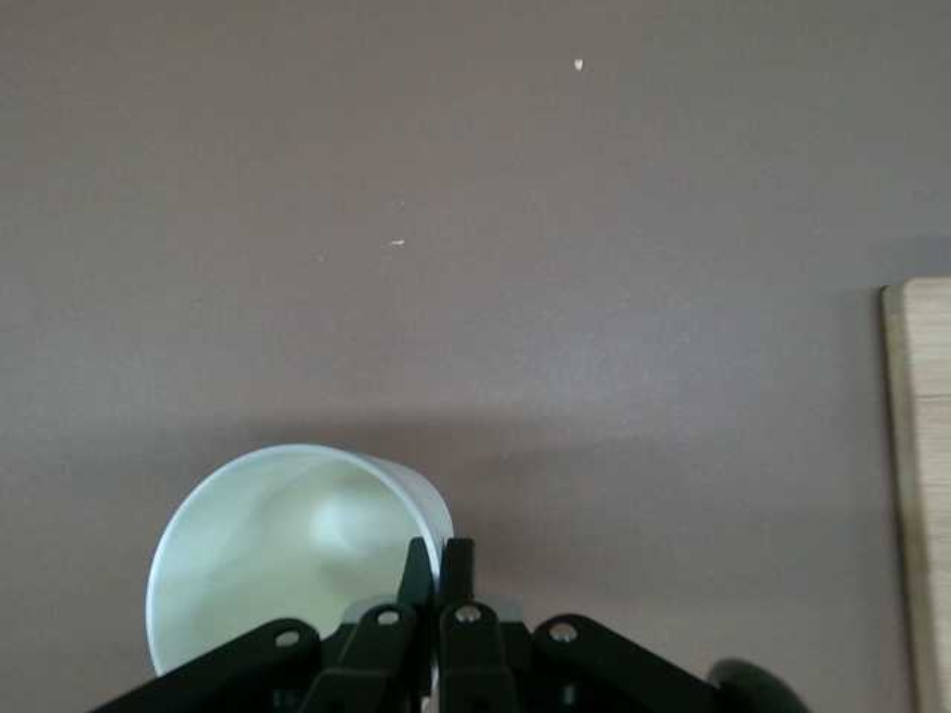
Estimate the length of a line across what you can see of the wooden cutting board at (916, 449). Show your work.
Actual span ≈ 17.2 cm
Endpoints: (916, 280), (916, 678)
Apparent span = 678 − 280 = 398 px
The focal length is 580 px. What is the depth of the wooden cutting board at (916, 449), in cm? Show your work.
Distance = focal length × actual span ÷ apparent span = 580 × 17.2 ÷ 398 = 25.1 cm
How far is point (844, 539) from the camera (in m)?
0.26
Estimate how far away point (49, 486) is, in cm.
28.2
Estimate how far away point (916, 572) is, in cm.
24.6
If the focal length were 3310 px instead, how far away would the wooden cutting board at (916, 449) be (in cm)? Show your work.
Distance = focal length × actual span ÷ apparent span = 3310 × 17.2 ÷ 398 = 143.0 cm
